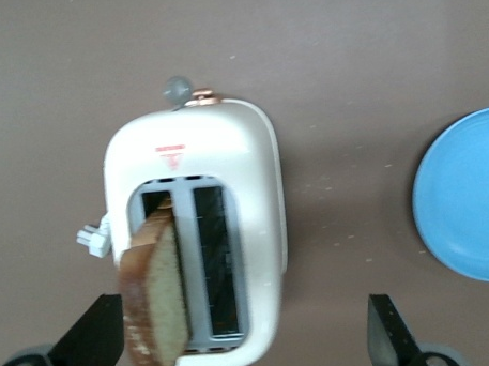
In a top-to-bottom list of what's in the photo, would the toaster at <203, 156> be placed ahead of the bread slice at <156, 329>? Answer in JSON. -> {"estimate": "yes"}
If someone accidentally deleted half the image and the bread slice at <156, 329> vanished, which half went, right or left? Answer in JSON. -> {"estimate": "left"}
